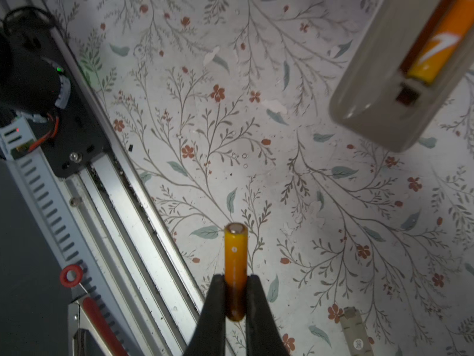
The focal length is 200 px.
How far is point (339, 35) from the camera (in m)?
0.248
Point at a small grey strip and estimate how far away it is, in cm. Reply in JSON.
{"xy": [354, 333], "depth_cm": 22.3}
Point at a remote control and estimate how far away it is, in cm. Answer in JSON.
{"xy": [385, 101], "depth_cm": 8.7}
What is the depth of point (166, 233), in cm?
23.7
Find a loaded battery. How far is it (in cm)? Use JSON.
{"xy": [440, 52], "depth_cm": 8.1}
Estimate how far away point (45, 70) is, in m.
0.218
